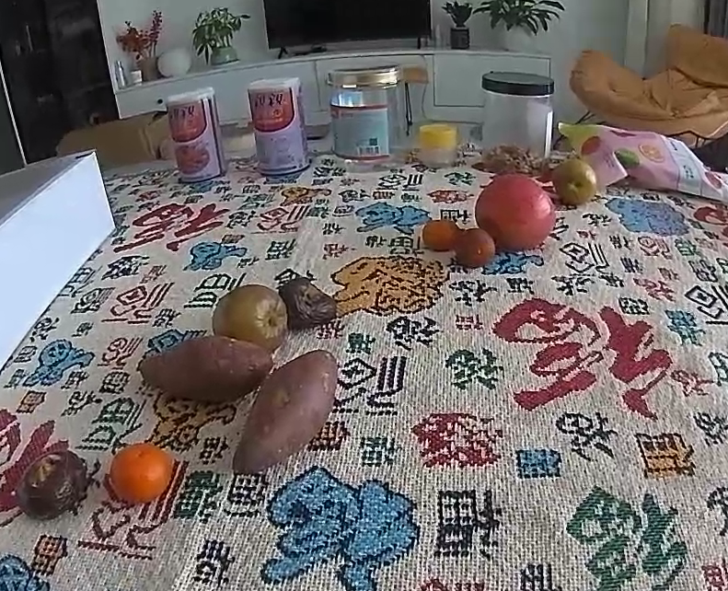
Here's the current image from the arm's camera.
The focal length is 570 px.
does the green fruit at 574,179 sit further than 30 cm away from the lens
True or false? True.
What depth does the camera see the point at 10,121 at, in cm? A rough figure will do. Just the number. 318
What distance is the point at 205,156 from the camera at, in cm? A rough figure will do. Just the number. 71
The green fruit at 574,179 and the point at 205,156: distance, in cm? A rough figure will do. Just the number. 45
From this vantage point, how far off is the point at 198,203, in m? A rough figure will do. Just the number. 0.64
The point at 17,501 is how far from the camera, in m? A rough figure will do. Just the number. 0.28
